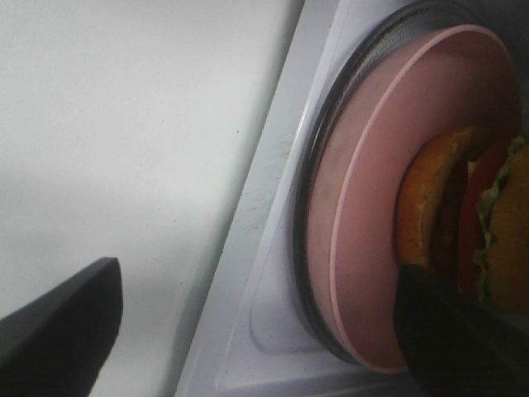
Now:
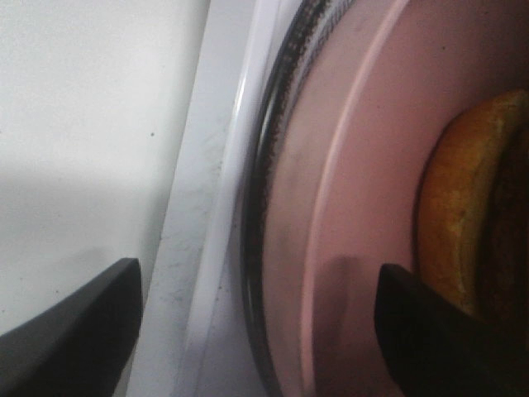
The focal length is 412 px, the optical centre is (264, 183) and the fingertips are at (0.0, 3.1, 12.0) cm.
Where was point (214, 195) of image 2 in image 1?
[282, 169]
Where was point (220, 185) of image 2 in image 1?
[287, 164]
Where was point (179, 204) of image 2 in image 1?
[257, 173]
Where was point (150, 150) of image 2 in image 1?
[236, 140]
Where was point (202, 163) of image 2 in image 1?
[274, 150]
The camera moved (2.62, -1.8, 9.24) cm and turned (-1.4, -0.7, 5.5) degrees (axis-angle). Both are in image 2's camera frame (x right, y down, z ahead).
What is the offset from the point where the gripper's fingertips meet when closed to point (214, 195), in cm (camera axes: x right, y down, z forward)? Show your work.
Same point in image 1: (282, 169)
Lens distortion: small
With the camera's turn undone = (282, 169) rotated by (1.4, 0.7, -5.5) degrees = (285, 157)
Shift in x = 285 - 214 = 71 px
Pixels from centre = 285 - 264 = 21 px
Depth = (focal length * move right - pixels from centre * move ahead) / shift = (412 * 2.62 - 21 * 9.24) / 71 = (1079.44 - 194.04) / 71 = 885.4 / 71 = 12.5 cm
Right of the camera = (x - centre x) * depth / focal length = (214 - 264) * 12.5 / 412 = -1.5 cm
Down from the camera = (y - centre y) * depth / focal length = (195 - 183) * 12.5 / 412 = 0.4 cm
From the fingertips = (right, down, depth) - fingertips = (-1.5, 0.4, 12.5) - (0.0, 3.1, 12.0) = (-1.5, -2.7, 0.5) cm
Would the fingertips close on that exact spot? no
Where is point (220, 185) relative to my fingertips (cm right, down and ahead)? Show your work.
Same point in image 1: (287, 164)
Lens distortion: small
With the camera's turn undone = (287, 164) rotated by (1.4, 0.7, -5.5) degrees = (290, 152)
Shift in x = 290 - 220 = 70 px
Pixels from centre = 290 - 264 = 26 px
Depth = (focal length * move right - pixels from centre * move ahead) / shift = (412 * 2.62 - 26 * 9.24) / 70 = (1079.44 - 240.24) / 70 = 839.2 / 70 = 12.0 cm
Right of the camera = (x - centre x) * depth / focal length = (220 - 264) * 12.0 / 412 = -1.3 cm
Down from the camera = (y - centre y) * depth / focal length = (185 - 183) * 12.0 / 412 = 0.1 cm
From the fingertips = (right, down, depth) - fingertips = (-1.3, 0.1, 12.0) - (0.0, 3.1, 12.0) = (-1.3, -3.0, 0.0) cm
Would the fingertips close on that exact spot? no
